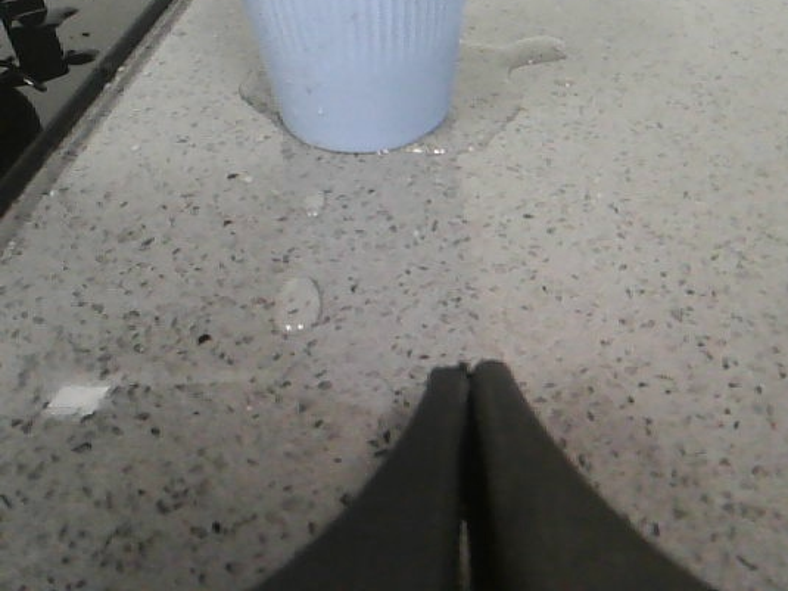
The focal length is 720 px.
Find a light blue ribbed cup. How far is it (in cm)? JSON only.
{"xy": [351, 8], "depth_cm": 19.3}
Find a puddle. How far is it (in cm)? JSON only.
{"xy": [508, 61], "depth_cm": 28.5}
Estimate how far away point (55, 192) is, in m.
0.208
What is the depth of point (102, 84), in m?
0.258
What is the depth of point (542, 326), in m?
0.179
